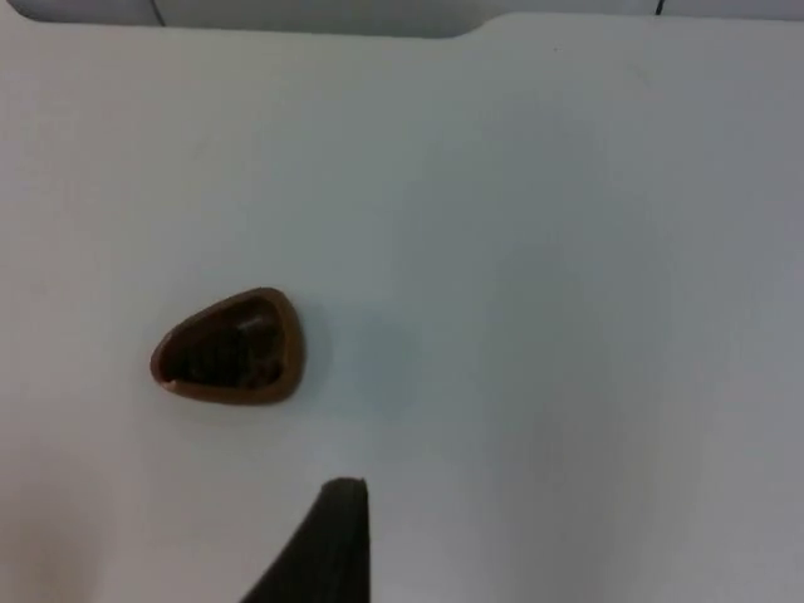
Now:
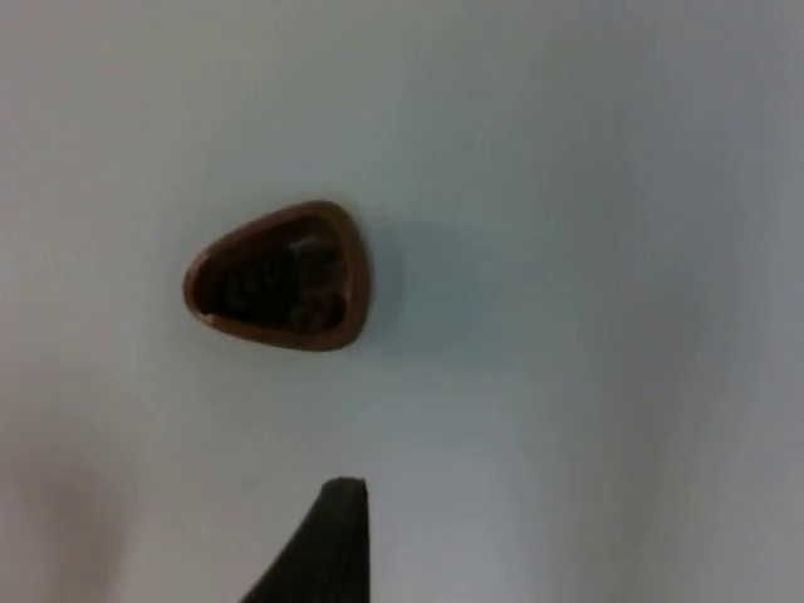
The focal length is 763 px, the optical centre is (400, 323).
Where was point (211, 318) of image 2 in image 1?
[173, 385]
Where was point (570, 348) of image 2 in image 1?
[464, 396]
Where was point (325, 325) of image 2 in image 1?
[267, 383]
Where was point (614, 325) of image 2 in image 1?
[496, 376]
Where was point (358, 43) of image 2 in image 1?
[293, 182]
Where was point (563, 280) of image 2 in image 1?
[455, 345]
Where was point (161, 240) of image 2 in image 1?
[134, 331]
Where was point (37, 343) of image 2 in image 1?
[25, 418]
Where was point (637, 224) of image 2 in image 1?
[508, 301]
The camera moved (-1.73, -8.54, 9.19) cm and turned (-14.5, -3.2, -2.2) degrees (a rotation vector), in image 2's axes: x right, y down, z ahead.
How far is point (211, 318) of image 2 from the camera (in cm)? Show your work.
In image 1: (173, 385)
Lens distortion: small
Without the rotation = (173, 385) rotated by (14.5, 3.2, 2.2) degrees = (218, 183)
Shift in y = 183 − 318 = -135 px
Pixels from centre = 183 − 323 = -140 px
Depth = (focal length × move down − pixels from centre × move ahead) ÷ shift = (763 × (-8.54) − (-140) × 9.19) ÷ (-135) = (-6516.02 − (-1286.6)) ÷ (-135) = -5229.42 ÷ (-135) = 38.7 cm
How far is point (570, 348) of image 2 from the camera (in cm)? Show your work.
In image 1: (464, 396)
Lens distortion: small
Without the rotation = (464, 396) rotated by (14.5, 3.2, 2.2) degrees = (509, 205)
Shift in y = 205 − 348 = -143 px
Pixels from centre = 205 − 323 = -118 px
Depth = (focal length × move down − pixels from centre × move ahead) ÷ shift = (763 × (-8.54) − (-118) × 9.19) ÷ (-143) = (-6516.02 − (-1084.42)) ÷ (-143) = -5431.6 ÷ (-143) = 38.0 cm
